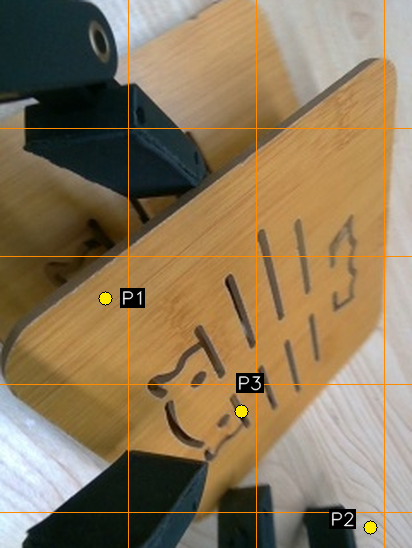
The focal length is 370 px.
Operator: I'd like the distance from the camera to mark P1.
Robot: about 8.0 centimeters
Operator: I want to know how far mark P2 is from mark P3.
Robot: about 17.7 centimeters
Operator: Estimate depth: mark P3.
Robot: about 14.4 centimeters
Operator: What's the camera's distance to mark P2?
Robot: about 23.9 centimeters
